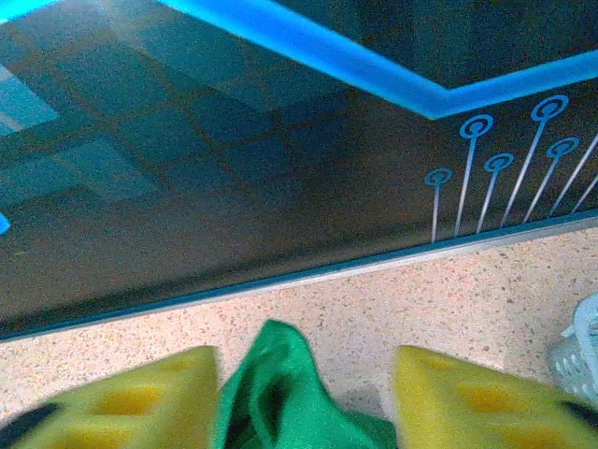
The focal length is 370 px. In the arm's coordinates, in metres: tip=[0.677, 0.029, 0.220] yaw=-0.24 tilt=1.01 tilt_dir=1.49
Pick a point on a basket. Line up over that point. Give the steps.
Basket: pixel (572, 355)
Spot straight below the gripper: (375, 413)
Error right in the image ≈ 0.114 m
Error up in the image ≈ 0.023 m
Image right, in the arm's axes = (cos(yaw), sin(yaw)) = (cos(-0.24), sin(-0.24)) = (0.971, -0.238)
Image up, in the arm's axes = (-sin(yaw), cos(yaw)) = (0.238, 0.971)
Move = error right * image right + error up * image up = 0.114 * (0.971, -0.238) + 0.023 * (0.238, 0.971) = (0.116, -0.005) m
New position = tip + move = (0.677, 0.029) + (0.116, -0.005) = (0.793, 0.024) m
Length of the move = sqrt(0.116^2 + (-0.005)^2) = 0.116 m
Lined up to begin with (within 0.02 m)? 0.116 >= 0.02, so no
